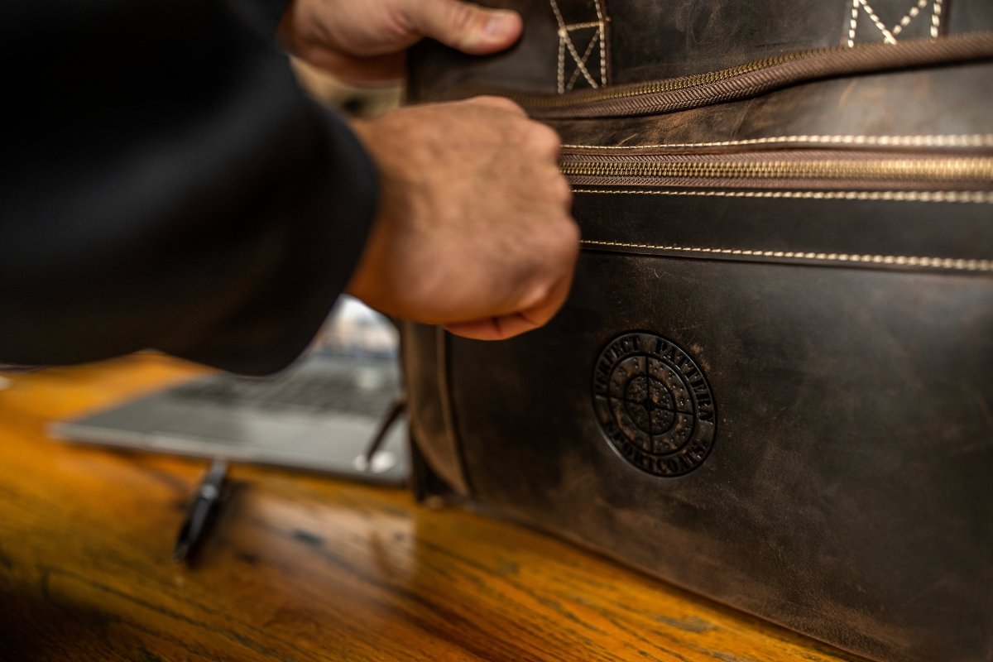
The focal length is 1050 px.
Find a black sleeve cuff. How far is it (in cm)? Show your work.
Pixel: (301, 258)
Edge pixels: (243, 373), (361, 145)
Apparent span = sqrt((361 - 243)^2 + (373 - 145)^2) = 257 px
True span: about 9.9 cm
Distance from the camera = focal length * true span / apparent span = 1050 * 9.9 / 257 = 40.4 cm
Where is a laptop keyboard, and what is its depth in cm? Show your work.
Pixel: (297, 392)
Edge pixels: (172, 392), (396, 394)
Apparent span = sqrt((396 - 172)^2 + (394 - 392)^2) = 224 px
True span: about 17.3 cm
Distance from the camera = focal length * true span / apparent span = 1050 * 17.3 / 224 = 81.1 cm
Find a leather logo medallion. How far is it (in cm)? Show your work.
Pixel: (654, 404)
Edge pixels: (616, 338), (690, 471)
Apparent span = sqrt((690 - 616)^2 + (471 - 338)^2) = 152 px
True span: about 6.9 cm
Distance from the camera = focal length * true span / apparent span = 1050 * 6.9 / 152 = 47.7 cm
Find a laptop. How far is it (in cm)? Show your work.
Pixel: (280, 410)
Edge pixels: (56, 437), (399, 392)
Apparent span = sqrt((399 - 56)^2 + (437 - 392)^2) = 346 px
True span: about 24.8 cm
Distance from the camera = focal length * true span / apparent span = 1050 * 24.8 / 346 = 75.3 cm
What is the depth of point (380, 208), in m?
0.411
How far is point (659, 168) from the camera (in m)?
0.452
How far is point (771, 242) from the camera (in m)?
0.428
